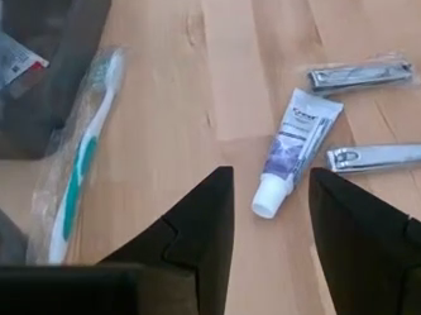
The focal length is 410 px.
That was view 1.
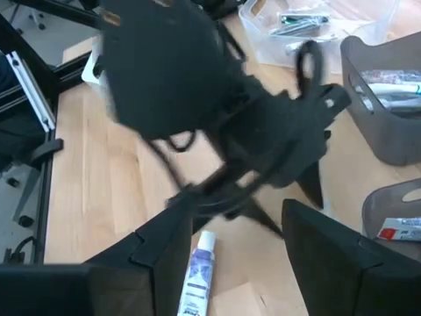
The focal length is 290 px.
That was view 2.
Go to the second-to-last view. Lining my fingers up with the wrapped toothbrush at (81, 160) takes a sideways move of eleven centimetres left.
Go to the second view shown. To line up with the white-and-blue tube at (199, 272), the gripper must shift left.
